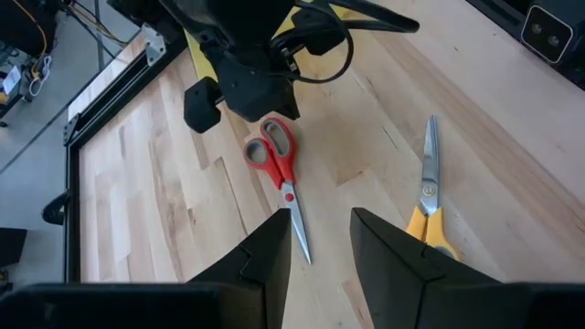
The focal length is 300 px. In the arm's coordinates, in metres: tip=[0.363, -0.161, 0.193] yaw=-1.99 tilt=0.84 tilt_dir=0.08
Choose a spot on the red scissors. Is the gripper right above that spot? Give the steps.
Red scissors: pixel (279, 160)
Spot straight below the gripper: (410, 256)
Error right in the image ≈ -0.140 m
Error up in the image ≈ 0.123 m
Image right, in the arm's axes = (cos(yaw), sin(yaw)) = (cos(-1.99), sin(-1.99)) = (-0.407, -0.913)
Image up, in the arm's axes = (-sin(yaw), cos(yaw)) = (0.913, -0.407)
Move = error right × image right + error up × image up = -0.140 × (-0.407, -0.913) + 0.123 × (0.913, -0.407) = (0.169, 0.078) m
New position = tip + move = (0.363, -0.161) + (0.169, 0.078) = (0.532, -0.083) m
Distance to move = √(0.169² + 0.078²) = 0.186 m
Lined up (within 0.02 m)? 0.186 ≥ 0.02, so no
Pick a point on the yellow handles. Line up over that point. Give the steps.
Yellow handles: pixel (428, 234)
Spot straight below the gripper: (410, 256)
Error right in the image ≈ 0.019 m
Error up in the image ≈ 0.018 m
Image right, in the arm's axes = (cos(yaw), sin(yaw)) = (cos(-1.99), sin(-1.99)) = (-0.407, -0.913)
Image up, in the arm's axes = (-sin(yaw), cos(yaw)) = (0.913, -0.407)
Move = error right × image right + error up × image up = 0.019 × (-0.407, -0.913) + 0.018 × (0.913, -0.407) = (0.009, -0.025) m
New position = tip + move = (0.363, -0.161) + (0.009, -0.025) = (0.372, -0.186) m
Distance to move = √(0.009² + (-0.025)²) = 0.027 m
Lined up before the move (within 0.02 m)? 0.027 ≥ 0.02, so no
